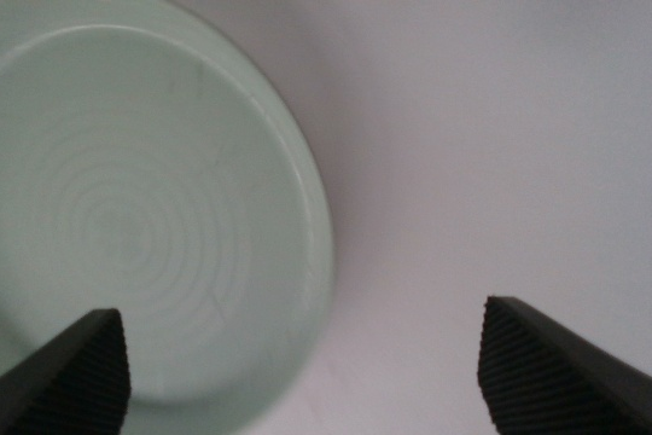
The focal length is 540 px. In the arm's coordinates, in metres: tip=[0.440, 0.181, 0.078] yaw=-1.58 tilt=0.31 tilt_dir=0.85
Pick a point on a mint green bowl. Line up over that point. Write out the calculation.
Mint green bowl: pixel (111, 187)
Going straight down, the gripper lands at: (354, 275)
Gap right in the picture ≈ -0.093 m
Gap up in the picture ≈ 0.031 m
Picture right, in the arm's axes = (cos(yaw), sin(yaw)) = (cos(-1.58), sin(-1.58)) = (-0.009, -1.000)
Picture up, in the arm's axes = (-sin(yaw), cos(yaw)) = (1.000, -0.009)
Move = gap right × picture right + gap up × picture up = -0.093 × (-0.009, -1.000) + 0.031 × (1.000, -0.009) = (0.032, 0.093) m
New position = tip + move = (0.440, 0.181) + (0.032, 0.093) = (0.472, 0.274) m
Distance to move = √(0.032² + 0.093²) = 0.098 m
Lined up before moving (within 0.02 m)? 0.098 ≥ 0.02, so no
